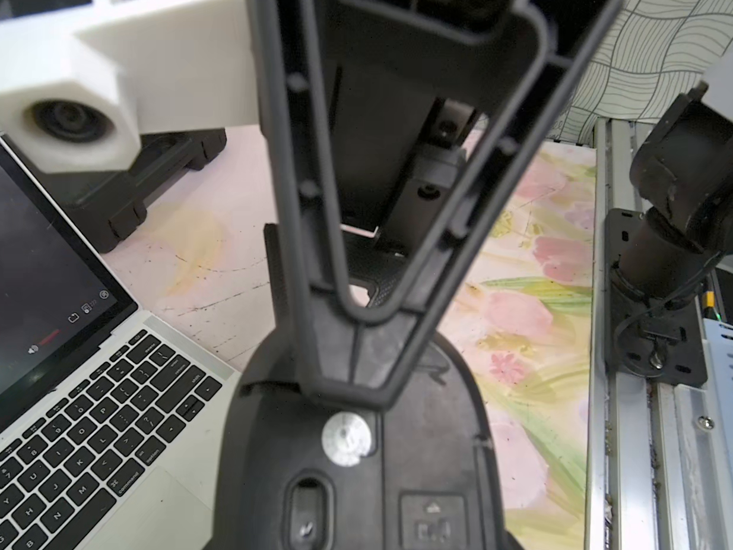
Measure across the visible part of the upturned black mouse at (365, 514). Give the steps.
True size ≈ 5.5 cm
Edge pixels: (216, 514), (501, 514)
Size in pixels = 501 − 216 = 285 px
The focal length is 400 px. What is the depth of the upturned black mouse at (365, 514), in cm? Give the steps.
Distance = focal length × true size / size in pixels = 400 × 5.5 / 285 = 7.7 cm
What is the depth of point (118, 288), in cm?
35.4
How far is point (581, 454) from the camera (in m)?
0.290
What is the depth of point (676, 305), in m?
0.341
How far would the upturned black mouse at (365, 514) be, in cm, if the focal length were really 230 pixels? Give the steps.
Distance = focal length × true size / size in pixels = 230 × 5.5 / 285 = 4.4 cm
